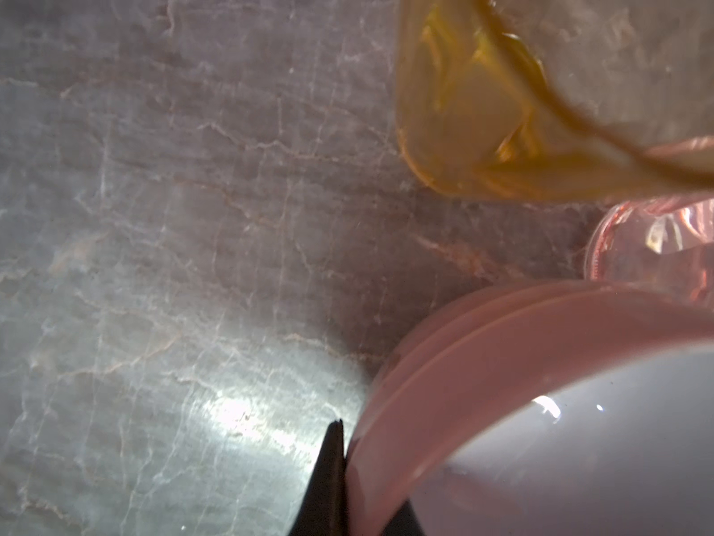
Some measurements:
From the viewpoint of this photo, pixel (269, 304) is 12.9 cm away.
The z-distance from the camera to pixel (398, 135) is 12.6 cm.
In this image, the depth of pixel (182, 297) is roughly 12.7 cm.
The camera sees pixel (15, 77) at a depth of 11.8 cm.
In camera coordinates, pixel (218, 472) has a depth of 13.3 cm.
